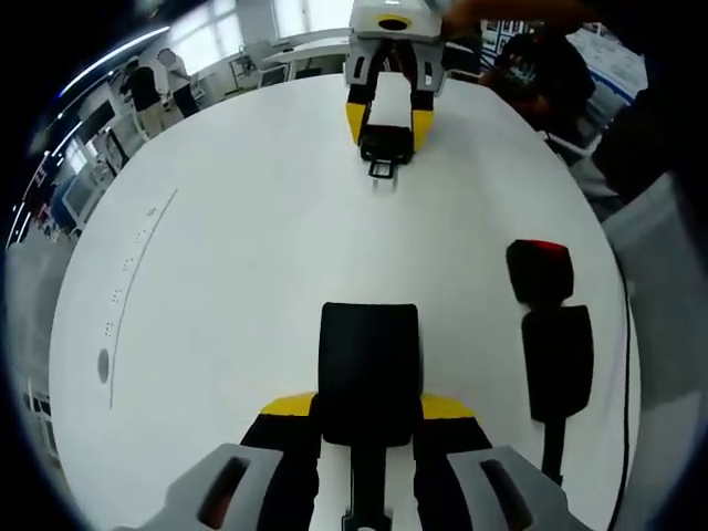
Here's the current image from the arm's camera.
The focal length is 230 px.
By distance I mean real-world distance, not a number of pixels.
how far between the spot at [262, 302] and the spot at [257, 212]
About 0.090 meters.
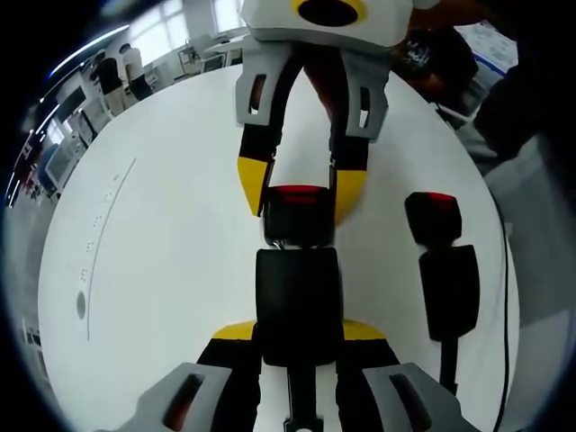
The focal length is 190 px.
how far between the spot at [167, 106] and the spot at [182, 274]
About 0.399 meters.
